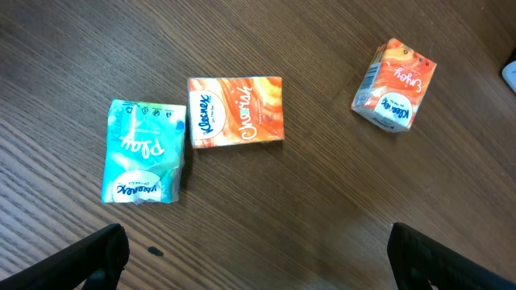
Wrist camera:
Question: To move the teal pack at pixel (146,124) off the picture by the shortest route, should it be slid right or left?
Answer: Left

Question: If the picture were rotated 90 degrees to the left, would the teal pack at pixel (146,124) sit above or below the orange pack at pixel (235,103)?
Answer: Below

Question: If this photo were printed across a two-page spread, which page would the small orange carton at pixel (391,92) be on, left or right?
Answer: Right

